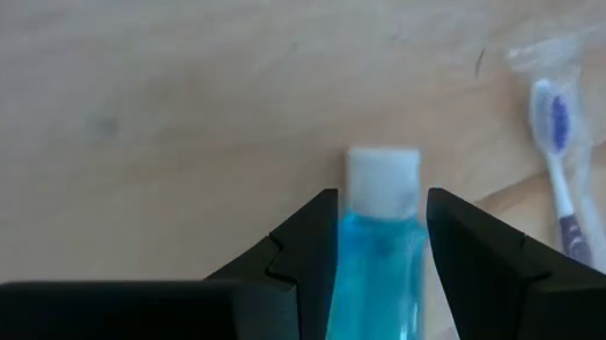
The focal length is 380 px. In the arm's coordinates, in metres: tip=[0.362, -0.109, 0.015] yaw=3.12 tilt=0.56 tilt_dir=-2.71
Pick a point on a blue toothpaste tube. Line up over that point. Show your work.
Blue toothpaste tube: at (379, 259)
Going straight down, the gripper lands at: (367, 194)
Offset right in the picture ≈ 0.002 m
Offset up in the picture ≈ -0.021 m
Picture right, in the arm's axes = (cos(yaw), sin(yaw)) = (cos(3.12), sin(3.12)) = (-1.000, 0.022)
Picture up, in the arm's axes = (-sin(yaw), cos(yaw)) = (-0.022, -1.000)
Move = offset right × picture right + offset up × picture up = 0.002 × (-1.000, 0.022) + (-0.021) × (-0.022, -1.000) = (-0.002, 0.021) m
Target = tip + move = (0.362, -0.109) + (-0.002, 0.021) = (0.360, -0.088) m
Distance to move = √((-0.002)² + 0.021²) = 0.021 m
Already lined up (within 0.02 m)? 0.021 ≥ 0.02, so no
